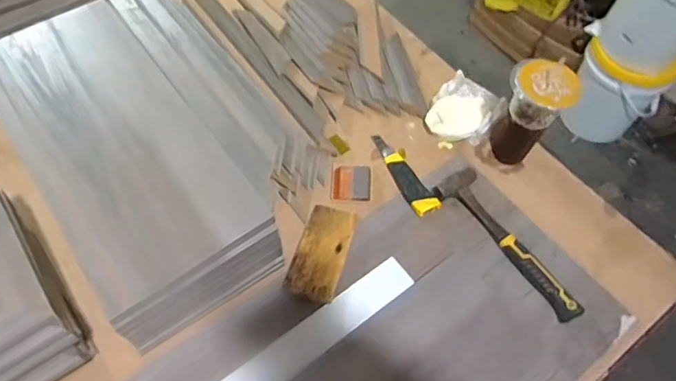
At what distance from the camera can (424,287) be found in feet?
2.373

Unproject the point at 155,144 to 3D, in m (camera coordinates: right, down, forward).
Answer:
(-0.261, -0.066, 0.706)

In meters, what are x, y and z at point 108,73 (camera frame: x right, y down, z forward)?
(-0.358, -0.182, 0.772)

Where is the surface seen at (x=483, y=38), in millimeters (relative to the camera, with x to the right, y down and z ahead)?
(624, -650, 2114)

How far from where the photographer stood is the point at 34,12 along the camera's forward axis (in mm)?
969

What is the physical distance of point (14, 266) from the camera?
0.582 m

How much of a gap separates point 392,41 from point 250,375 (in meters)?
0.665

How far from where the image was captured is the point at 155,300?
2.030 feet

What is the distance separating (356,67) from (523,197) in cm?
38.3

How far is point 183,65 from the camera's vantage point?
79.1cm

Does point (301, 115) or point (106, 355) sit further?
point (301, 115)

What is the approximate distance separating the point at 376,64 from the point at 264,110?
0.797ft

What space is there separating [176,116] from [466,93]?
0.513 meters

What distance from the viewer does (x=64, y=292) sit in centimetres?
71.1

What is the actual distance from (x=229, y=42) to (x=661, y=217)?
167.8 cm

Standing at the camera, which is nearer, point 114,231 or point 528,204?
point 114,231

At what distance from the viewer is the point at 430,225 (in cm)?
78.4

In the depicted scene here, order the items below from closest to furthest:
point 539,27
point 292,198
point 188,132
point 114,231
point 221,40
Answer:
1. point 114,231
2. point 188,132
3. point 292,198
4. point 221,40
5. point 539,27

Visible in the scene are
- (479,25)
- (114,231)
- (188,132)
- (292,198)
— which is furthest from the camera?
(479,25)

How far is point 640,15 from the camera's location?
4.956ft

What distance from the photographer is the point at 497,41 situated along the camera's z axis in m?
2.095

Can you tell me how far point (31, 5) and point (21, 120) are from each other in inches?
15.34
